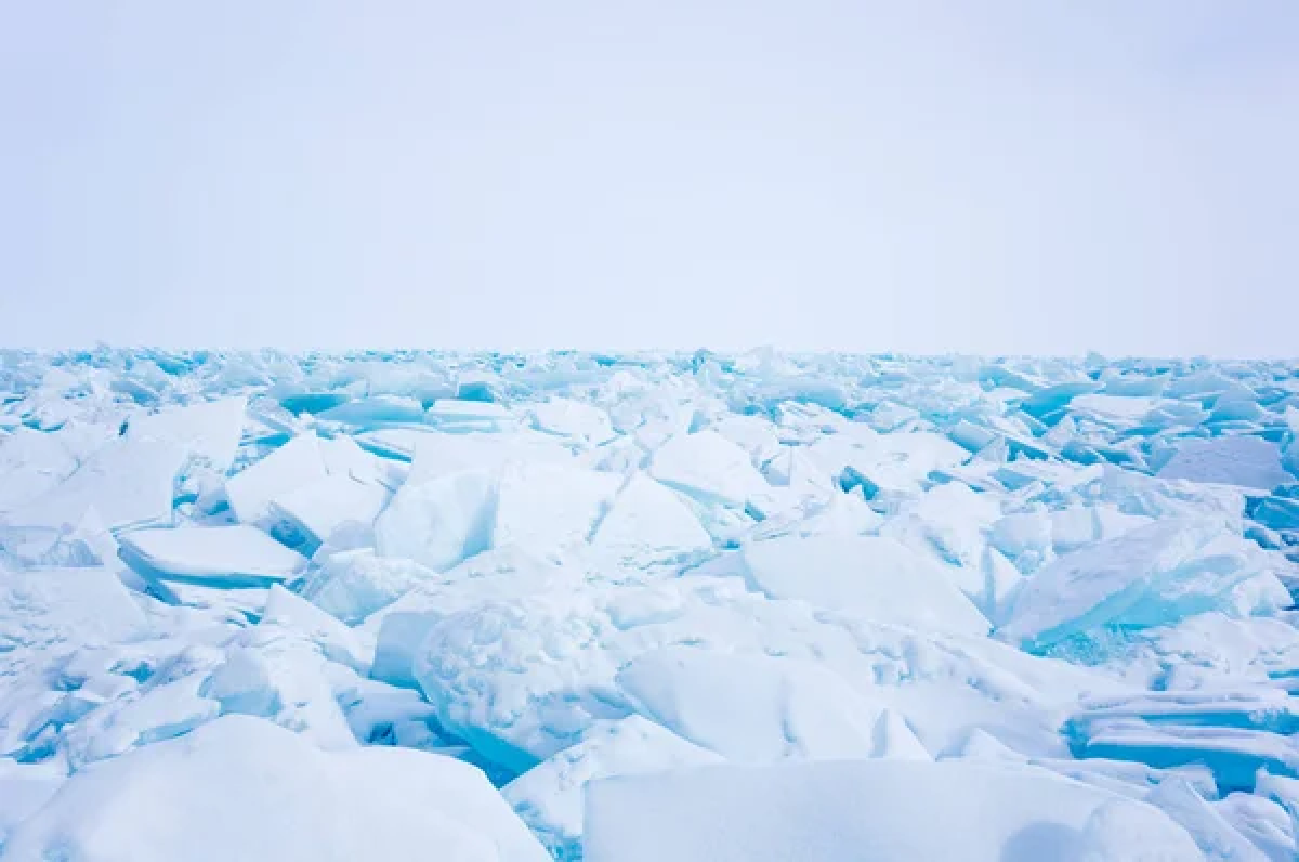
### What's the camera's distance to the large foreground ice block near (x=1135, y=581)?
3.11 meters.

